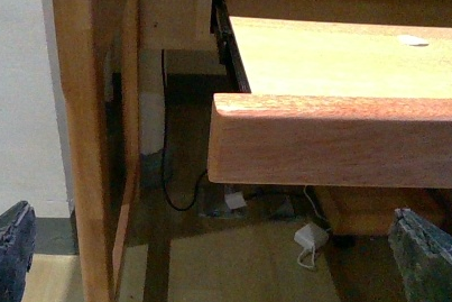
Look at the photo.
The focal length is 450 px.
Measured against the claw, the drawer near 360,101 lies right.
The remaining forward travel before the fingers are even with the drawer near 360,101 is thirteen centimetres.
